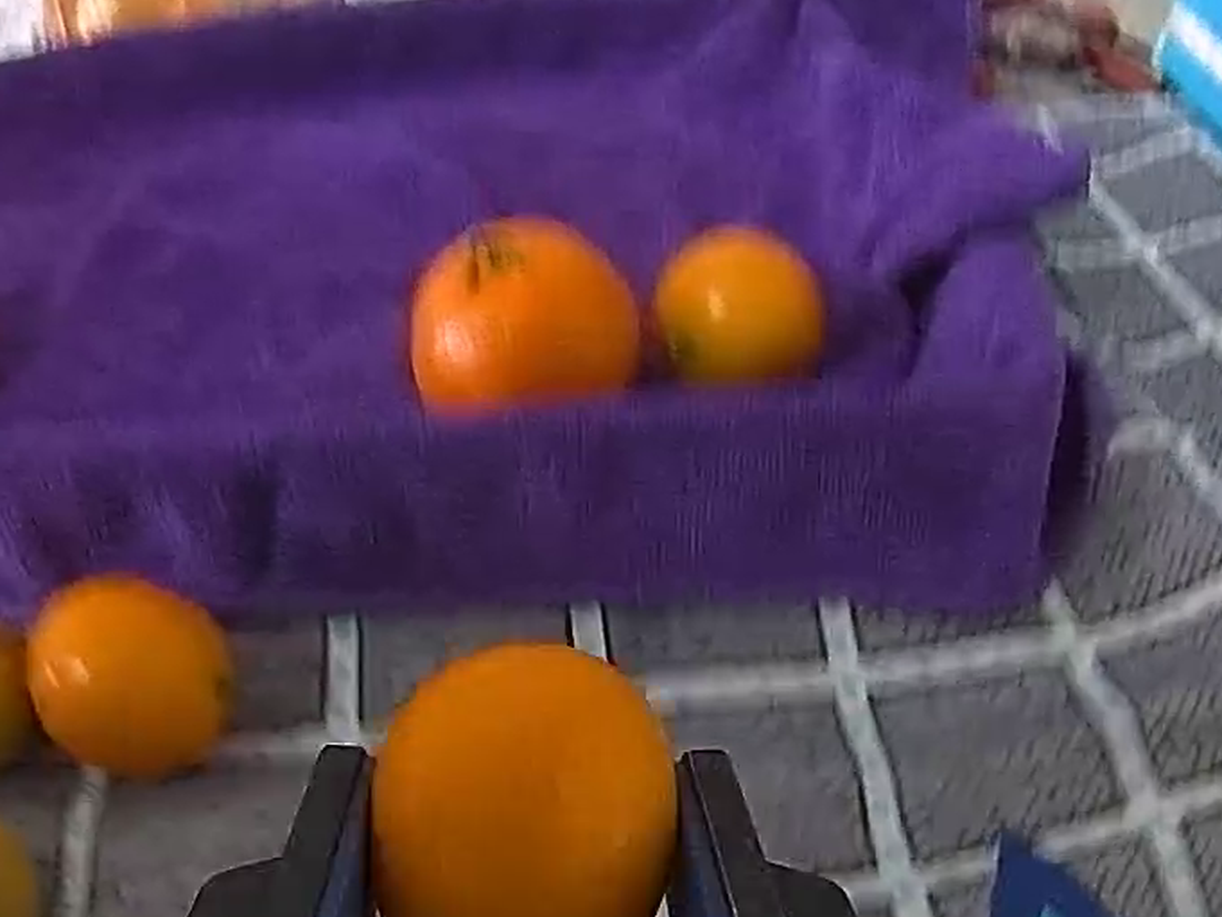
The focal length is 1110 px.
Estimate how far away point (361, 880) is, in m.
0.10
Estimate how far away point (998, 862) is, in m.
0.15
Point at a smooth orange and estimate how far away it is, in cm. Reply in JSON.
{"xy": [526, 804], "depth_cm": 9.9}
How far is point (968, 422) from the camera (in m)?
0.17
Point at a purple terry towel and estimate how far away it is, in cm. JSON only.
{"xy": [198, 230], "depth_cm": 28.4}
